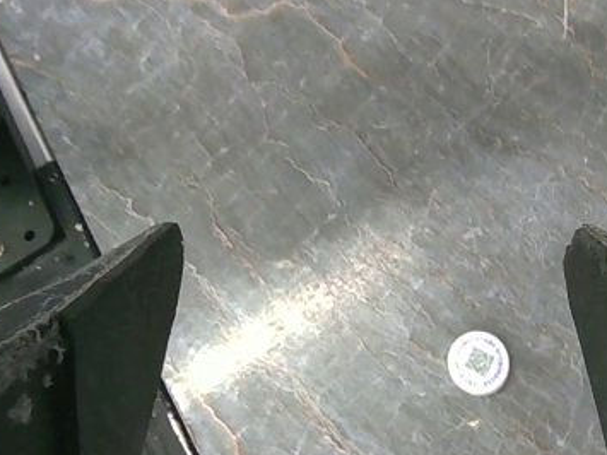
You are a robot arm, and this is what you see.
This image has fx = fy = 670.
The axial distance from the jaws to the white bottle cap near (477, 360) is 4.9 cm.
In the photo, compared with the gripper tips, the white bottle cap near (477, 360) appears lower.
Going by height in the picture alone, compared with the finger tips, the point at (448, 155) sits higher.
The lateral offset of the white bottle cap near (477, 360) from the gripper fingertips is 4.9 cm right.
